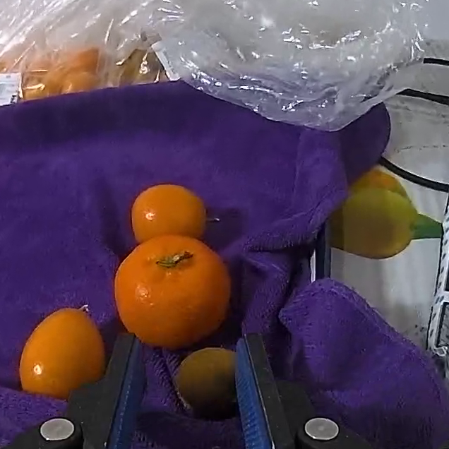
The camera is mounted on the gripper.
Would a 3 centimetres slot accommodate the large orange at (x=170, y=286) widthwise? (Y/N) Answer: N
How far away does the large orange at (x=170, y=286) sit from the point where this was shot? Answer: 14.6 centimetres
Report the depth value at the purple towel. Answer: 26.2 centimetres
